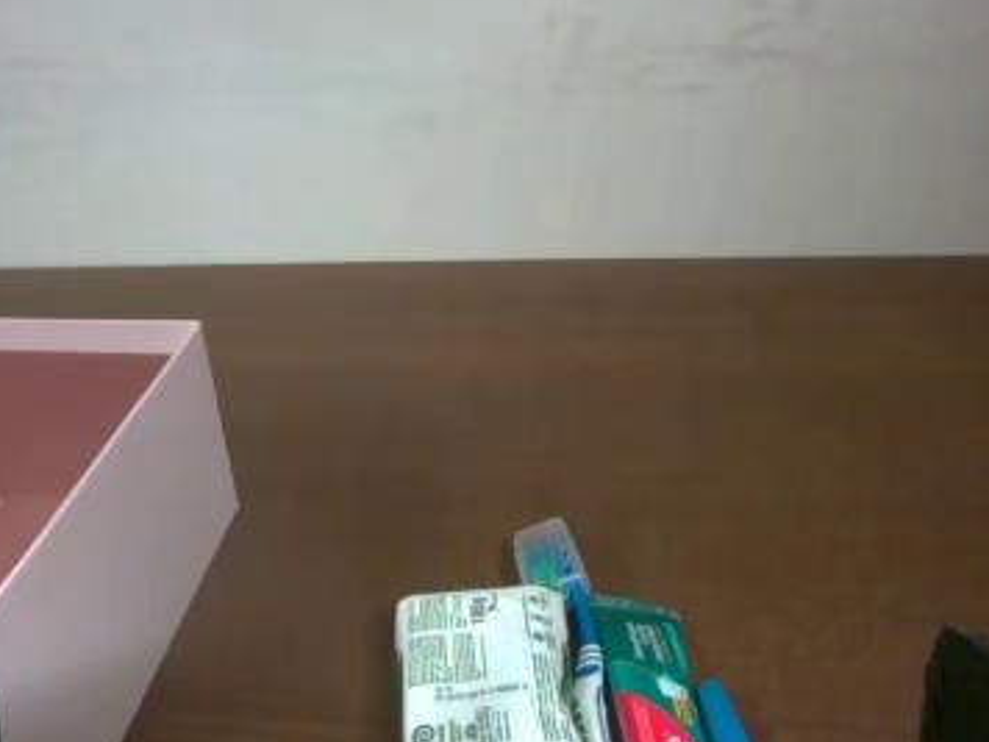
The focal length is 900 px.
### How far forward of the tool tip is the blue toothbrush seen at (548, 559), along the tool axis?
roughly 21.1 centimeters

### How far is the blue toothbrush seen at (548, 559) displaced sideways from the gripper fingers?
4.6 centimeters right

